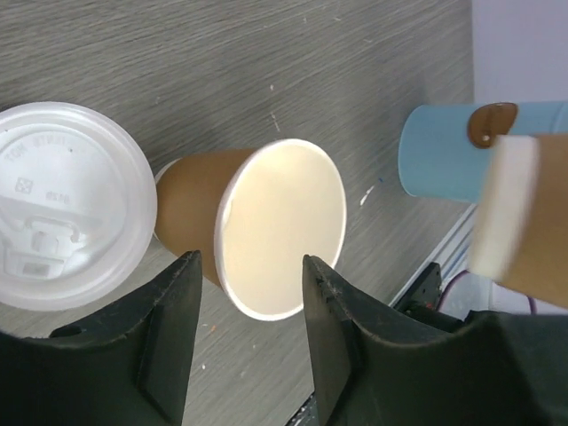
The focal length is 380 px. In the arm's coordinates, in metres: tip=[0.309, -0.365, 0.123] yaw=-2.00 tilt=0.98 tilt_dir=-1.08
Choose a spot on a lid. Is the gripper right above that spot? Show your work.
Lid: at (46, 200)
Where the gripper would land: (191, 243)
Gap right in the picture ≈ -0.050 m
Gap up in the picture ≈ 0.021 m
Picture right, in the arm's axes = (cos(yaw), sin(yaw)) = (cos(-2.00), sin(-2.00)) = (-0.416, -0.909)
Picture up, in the arm's axes = (-sin(yaw), cos(yaw)) = (0.909, -0.416)
Move = gap right * picture right + gap up * picture up = -0.050 * (-0.416, -0.909) + 0.021 * (0.909, -0.416) = (0.040, 0.037) m
New position = tip + move = (0.309, -0.365) + (0.040, 0.037) = (0.349, -0.328) m
Distance to move = sqrt(0.040^2 + 0.037^2) = 0.054 m
Lined up (within 0.02 m)? 0.054 >= 0.02, so no
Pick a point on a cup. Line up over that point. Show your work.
Cup: at (449, 133)
Where the gripper would land: (191, 243)
Gap right in the picture ≈ 0.309 m
Gap up in the picture ≈ 0.065 m
Picture right, in the arm's axes = (cos(yaw), sin(yaw)) = (cos(-2.00), sin(-2.00)) = (-0.416, -0.909)
Picture up, in the arm's axes = (-sin(yaw), cos(yaw)) = (0.909, -0.416)
Move = gap right * picture right + gap up * picture up = 0.309 * (-0.416, -0.909) + 0.065 * (0.909, -0.416) = (-0.069, -0.308) m
New position = tip + move = (0.309, -0.365) + (-0.069, -0.308) = (0.240, -0.673) m
Distance to move = sqrt((-0.069)^2 + (-0.308)^2) = 0.316 m
Lined up before the move (within 0.02 m)? 0.316 >= 0.02, so no
